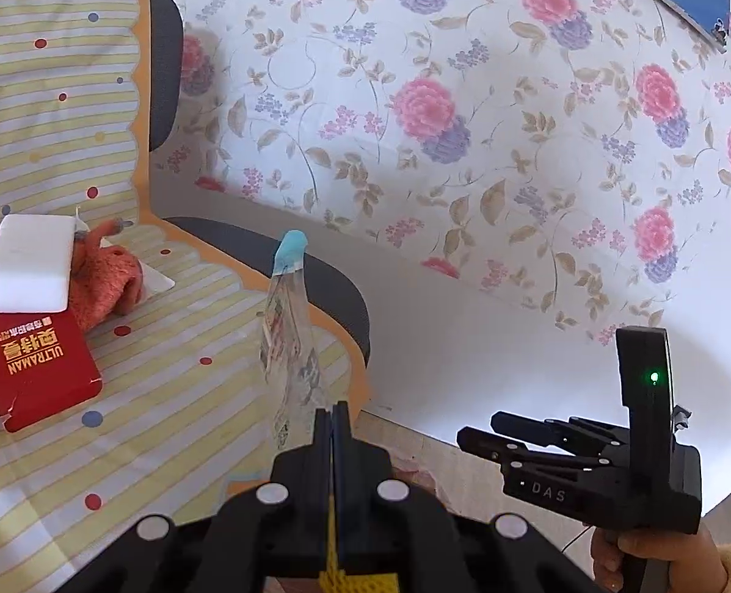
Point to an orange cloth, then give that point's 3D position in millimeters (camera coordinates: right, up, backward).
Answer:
[110, 277], at (-195, 18, -241)

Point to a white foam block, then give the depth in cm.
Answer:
[24,265], 16.6 cm

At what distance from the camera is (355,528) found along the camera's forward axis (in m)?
0.07

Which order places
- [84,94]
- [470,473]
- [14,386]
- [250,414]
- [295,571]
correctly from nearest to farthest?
[295,571] < [14,386] < [250,414] < [84,94] < [470,473]

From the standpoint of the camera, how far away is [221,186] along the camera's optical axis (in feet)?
2.34

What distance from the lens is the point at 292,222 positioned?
72.2 cm

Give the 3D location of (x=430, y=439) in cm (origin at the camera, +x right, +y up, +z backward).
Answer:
(17.1, -35.7, -89.2)

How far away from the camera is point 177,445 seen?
0.19m

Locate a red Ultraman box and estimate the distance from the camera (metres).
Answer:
(36, 369), 0.163 metres

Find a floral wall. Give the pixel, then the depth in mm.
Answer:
(452, 100), 565 mm

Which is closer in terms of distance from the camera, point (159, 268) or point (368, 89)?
point (159, 268)

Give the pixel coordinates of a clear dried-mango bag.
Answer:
[290, 338]

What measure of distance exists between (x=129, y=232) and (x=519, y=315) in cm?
68.4

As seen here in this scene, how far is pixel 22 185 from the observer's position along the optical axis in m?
0.27

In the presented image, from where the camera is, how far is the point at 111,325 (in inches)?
10.27

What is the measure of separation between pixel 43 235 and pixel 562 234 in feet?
2.40

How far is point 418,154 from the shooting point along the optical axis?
61.8 centimetres

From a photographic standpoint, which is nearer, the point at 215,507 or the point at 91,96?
the point at 215,507

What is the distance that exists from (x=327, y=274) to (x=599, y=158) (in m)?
0.53

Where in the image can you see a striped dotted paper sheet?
(24, 100)

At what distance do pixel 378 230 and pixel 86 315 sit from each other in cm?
54.4

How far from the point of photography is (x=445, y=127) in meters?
0.59

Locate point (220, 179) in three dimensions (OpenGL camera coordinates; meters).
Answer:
(-0.293, 0.248, -0.708)
